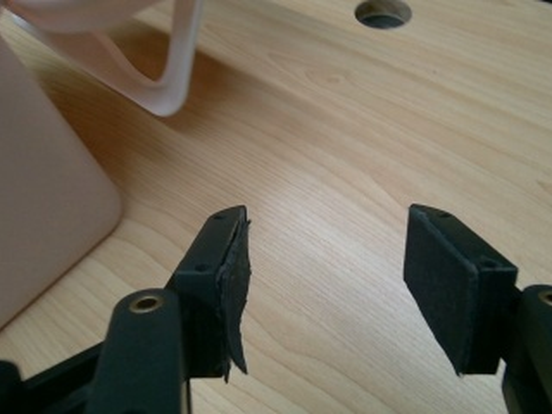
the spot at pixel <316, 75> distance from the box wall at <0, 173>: 8.5in
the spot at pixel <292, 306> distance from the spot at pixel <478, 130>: 6.8in
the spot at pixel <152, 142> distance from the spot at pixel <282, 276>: 5.5in
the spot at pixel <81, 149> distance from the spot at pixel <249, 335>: 5.1in
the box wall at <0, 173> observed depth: 6.5in
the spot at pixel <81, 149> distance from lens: 7.7in
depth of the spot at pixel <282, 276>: 8.3in
